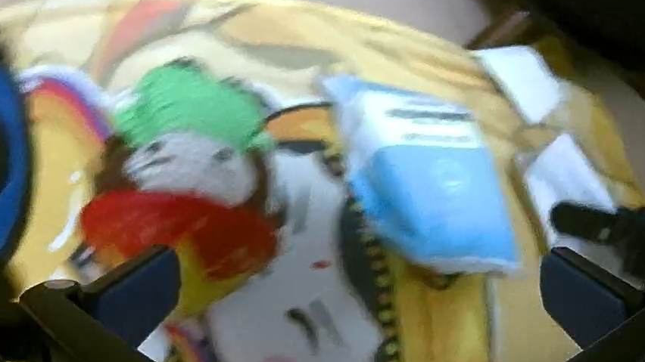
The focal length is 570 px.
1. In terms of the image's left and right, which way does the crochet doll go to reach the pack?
right
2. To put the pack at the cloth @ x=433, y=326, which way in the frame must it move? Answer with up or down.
down
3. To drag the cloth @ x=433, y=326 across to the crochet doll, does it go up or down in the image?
up
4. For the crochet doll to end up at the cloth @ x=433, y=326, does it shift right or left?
right
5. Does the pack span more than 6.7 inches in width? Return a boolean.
false
